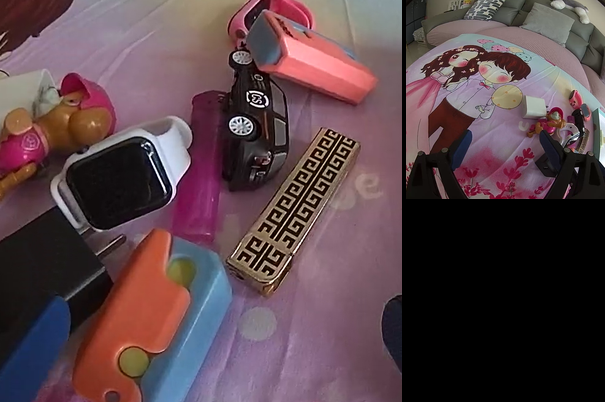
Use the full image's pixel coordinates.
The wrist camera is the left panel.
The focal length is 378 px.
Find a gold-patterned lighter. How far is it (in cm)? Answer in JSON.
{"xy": [296, 206], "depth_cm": 14.9}
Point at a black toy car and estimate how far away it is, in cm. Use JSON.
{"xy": [256, 120], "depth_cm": 15.5}
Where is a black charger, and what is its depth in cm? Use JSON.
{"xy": [32, 274], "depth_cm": 12.2}
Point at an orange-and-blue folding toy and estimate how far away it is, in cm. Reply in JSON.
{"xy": [148, 329], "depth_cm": 12.0}
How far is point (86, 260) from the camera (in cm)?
12.9
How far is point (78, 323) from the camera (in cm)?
13.0
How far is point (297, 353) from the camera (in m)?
0.129
